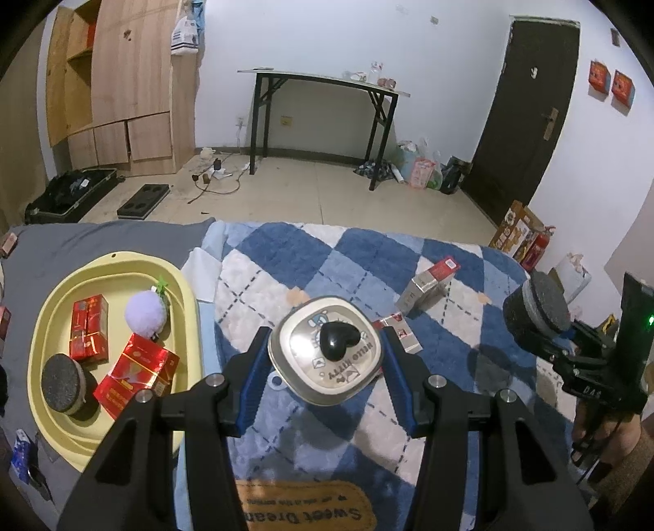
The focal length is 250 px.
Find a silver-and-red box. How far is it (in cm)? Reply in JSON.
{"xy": [429, 282], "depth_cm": 28.2}
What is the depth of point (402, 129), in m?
1.780
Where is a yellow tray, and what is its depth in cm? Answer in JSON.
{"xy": [122, 289], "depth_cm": 26.2}
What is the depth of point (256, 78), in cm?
116.0
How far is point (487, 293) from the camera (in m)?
0.369
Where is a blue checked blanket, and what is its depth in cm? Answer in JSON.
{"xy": [286, 262], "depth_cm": 34.2}
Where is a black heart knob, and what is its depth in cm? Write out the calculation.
Pixel: (327, 351)
Opposite edges: (323, 323), (347, 349)
Apparent size = √((347 - 323)² + (349 - 323)²) = 35 px
Physical size ≈ 1.4 cm
Distance = focal length · physical size / apparent size = 250 · 1.4 / 35 = 10.0 cm
